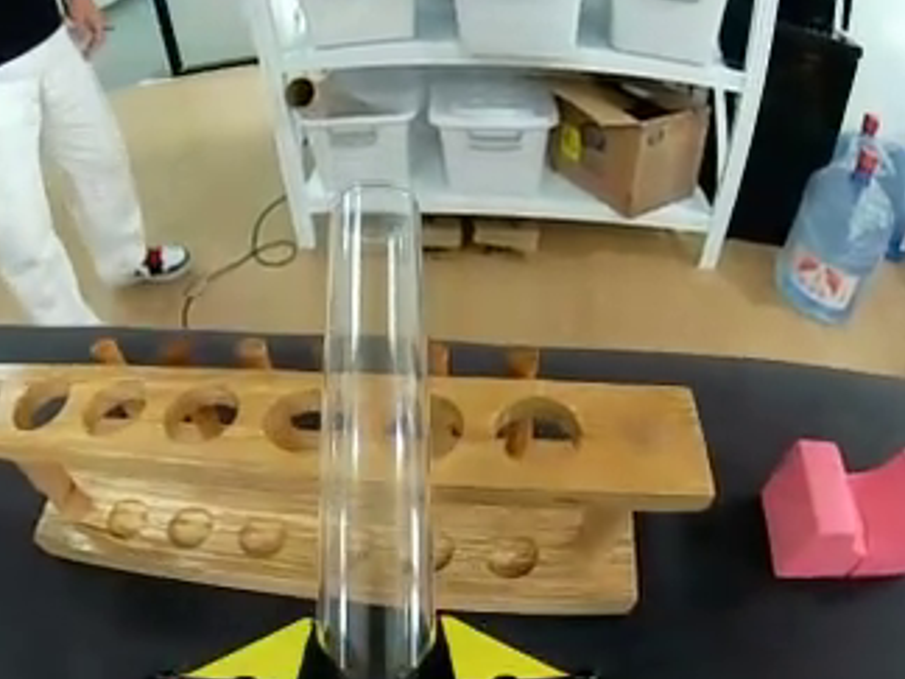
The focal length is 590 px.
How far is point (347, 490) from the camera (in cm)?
10.7
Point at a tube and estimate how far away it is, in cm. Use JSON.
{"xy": [378, 613], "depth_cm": 10.1}
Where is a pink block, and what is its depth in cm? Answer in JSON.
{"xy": [811, 526], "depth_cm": 17.2}
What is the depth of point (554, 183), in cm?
144.2
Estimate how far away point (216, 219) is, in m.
1.81
